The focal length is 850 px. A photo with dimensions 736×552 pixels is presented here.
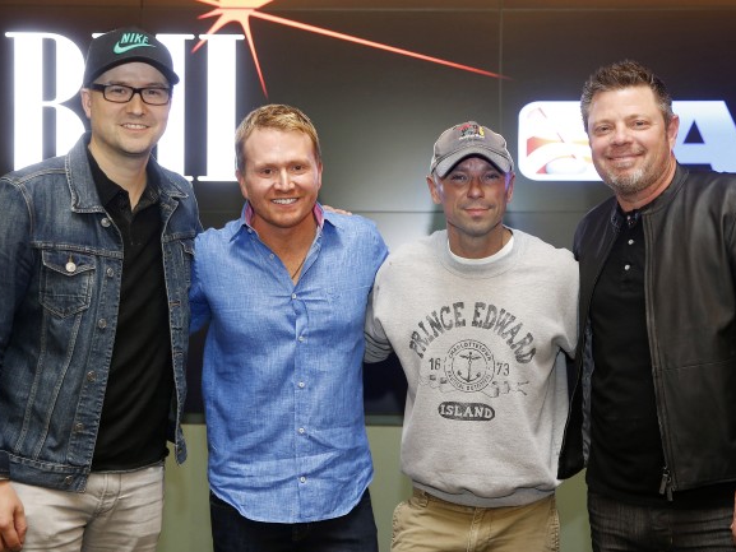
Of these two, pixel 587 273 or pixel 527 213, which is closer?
pixel 587 273

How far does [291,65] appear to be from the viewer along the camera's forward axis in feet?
13.4

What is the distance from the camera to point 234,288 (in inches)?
95.2

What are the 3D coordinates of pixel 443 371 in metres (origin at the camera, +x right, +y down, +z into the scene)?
(0.21, 0.27, 2.39)

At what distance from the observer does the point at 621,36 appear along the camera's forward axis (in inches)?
157

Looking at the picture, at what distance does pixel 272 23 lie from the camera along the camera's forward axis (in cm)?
408

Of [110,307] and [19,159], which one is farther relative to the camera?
[19,159]

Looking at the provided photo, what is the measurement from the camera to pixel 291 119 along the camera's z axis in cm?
245

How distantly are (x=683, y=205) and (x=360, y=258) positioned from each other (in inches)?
37.2

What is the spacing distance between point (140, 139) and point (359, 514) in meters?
1.21

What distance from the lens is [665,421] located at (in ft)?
7.28

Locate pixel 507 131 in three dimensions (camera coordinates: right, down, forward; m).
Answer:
(0.67, -0.69, 4.04)

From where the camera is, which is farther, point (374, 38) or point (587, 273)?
point (374, 38)

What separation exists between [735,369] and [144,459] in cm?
163

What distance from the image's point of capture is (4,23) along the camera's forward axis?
417cm

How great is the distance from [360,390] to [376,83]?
204 centimetres

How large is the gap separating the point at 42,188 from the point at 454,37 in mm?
2379

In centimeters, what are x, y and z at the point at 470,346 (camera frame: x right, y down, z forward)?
(29, 20, 238)

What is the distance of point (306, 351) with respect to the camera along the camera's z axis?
2370mm

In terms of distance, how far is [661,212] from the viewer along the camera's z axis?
2356 millimetres

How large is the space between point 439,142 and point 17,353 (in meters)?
1.34
